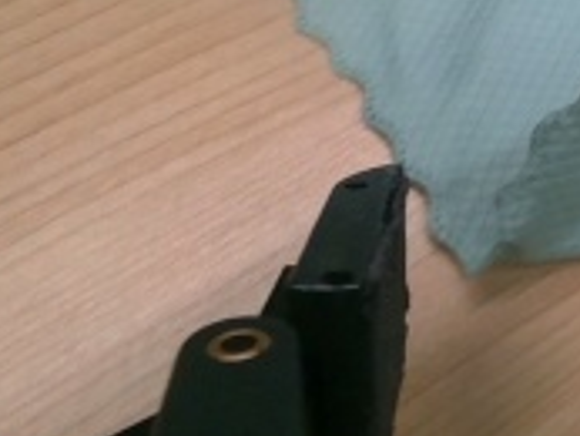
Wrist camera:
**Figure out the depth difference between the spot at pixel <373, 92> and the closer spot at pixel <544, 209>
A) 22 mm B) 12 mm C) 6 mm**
A)

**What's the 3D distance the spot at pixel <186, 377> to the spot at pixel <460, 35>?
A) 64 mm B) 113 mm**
B)

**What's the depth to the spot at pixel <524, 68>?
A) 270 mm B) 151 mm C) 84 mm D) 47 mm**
B)

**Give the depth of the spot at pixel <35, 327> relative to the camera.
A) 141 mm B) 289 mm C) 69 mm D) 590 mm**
A)

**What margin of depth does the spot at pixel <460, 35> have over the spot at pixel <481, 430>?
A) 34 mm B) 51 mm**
A)

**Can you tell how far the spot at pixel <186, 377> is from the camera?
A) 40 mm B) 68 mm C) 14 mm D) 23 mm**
B)

